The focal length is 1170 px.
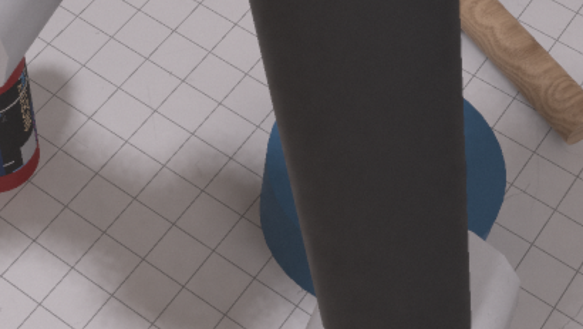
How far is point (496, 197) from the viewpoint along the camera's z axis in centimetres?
55.3

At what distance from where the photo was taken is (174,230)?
0.58m

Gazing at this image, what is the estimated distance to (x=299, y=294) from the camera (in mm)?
570

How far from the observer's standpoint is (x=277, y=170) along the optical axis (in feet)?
1.80

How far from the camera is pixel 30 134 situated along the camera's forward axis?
56.6 centimetres

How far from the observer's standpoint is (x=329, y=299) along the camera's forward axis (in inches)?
13.03

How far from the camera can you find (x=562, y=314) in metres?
0.58

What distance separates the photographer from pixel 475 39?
0.65 meters

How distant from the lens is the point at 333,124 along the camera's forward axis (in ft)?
0.86
